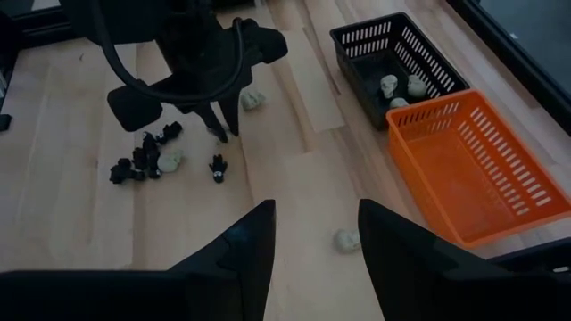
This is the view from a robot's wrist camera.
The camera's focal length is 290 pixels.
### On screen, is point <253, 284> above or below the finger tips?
Below.

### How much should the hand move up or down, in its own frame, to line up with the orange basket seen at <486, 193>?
Down 88 millimeters.

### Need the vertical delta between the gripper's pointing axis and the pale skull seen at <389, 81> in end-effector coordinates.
Up 22 millimeters.

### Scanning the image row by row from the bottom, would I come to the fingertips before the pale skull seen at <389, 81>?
Yes.

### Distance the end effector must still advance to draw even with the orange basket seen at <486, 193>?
Roughly 191 millimeters.

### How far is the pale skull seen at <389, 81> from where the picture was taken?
Roughly 379 millimeters.

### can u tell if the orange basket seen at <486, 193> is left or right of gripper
Right.

